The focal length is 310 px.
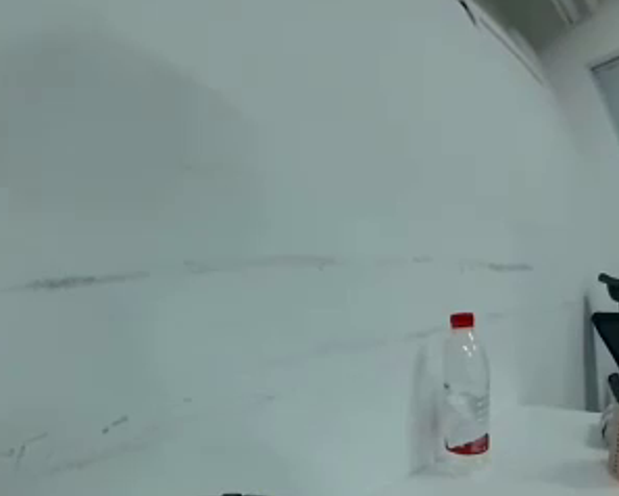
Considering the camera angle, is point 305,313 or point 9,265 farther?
point 305,313

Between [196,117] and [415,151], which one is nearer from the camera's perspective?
[196,117]

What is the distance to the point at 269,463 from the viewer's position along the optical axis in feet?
0.896

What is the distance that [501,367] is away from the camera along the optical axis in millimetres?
586

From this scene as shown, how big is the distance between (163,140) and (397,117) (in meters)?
0.407

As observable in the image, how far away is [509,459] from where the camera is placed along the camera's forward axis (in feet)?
1.272

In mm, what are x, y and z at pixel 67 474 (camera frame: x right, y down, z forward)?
(-203, 181, 168)

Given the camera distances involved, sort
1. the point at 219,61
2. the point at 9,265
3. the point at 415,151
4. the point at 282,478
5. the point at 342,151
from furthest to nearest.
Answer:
the point at 415,151 → the point at 342,151 → the point at 219,61 → the point at 282,478 → the point at 9,265

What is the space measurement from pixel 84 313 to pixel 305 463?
0.281m

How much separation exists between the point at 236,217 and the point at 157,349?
0.161 metres

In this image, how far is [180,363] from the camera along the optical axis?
25.8 cm

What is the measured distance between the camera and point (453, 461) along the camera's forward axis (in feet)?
1.203

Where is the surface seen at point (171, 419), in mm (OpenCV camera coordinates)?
(-123, 152, 236)

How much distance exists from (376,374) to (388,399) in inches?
1.67

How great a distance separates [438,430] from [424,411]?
53mm

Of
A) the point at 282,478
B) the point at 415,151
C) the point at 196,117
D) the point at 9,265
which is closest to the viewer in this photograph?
the point at 9,265

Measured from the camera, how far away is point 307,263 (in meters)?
0.372

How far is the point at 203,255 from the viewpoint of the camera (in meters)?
0.304

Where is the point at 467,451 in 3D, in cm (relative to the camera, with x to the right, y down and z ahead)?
(22.9, 25.4, 35.6)

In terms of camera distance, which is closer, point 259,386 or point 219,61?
point 259,386

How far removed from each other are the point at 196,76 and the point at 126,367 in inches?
13.58

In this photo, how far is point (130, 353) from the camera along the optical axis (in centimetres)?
23.6

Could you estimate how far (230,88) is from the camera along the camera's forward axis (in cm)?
38.9
